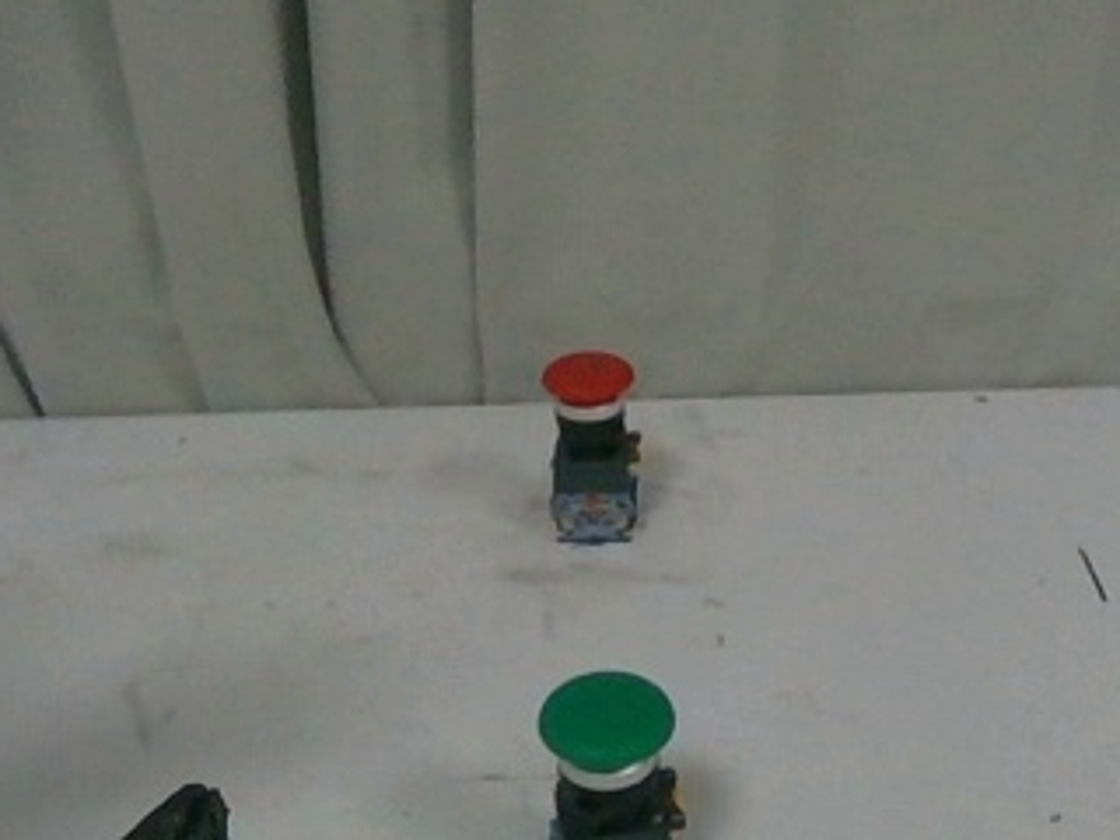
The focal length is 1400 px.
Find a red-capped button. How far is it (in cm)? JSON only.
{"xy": [586, 376], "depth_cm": 58.4}
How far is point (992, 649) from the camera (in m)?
0.539
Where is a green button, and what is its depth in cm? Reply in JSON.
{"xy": [603, 722], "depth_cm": 39.3}
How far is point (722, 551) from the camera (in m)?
0.601
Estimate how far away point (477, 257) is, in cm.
65.9
